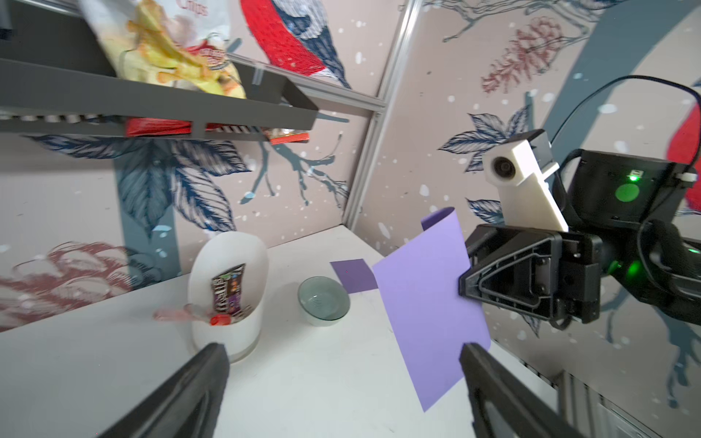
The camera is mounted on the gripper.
### What is the remaining forward travel for the fingers to reach the paper at (436,320) in inches? Answer in JSON.
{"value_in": 2.6}

### Are the gripper and the paper at (436,320) aligned to within 2 in? Answer in JSON.
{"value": false}

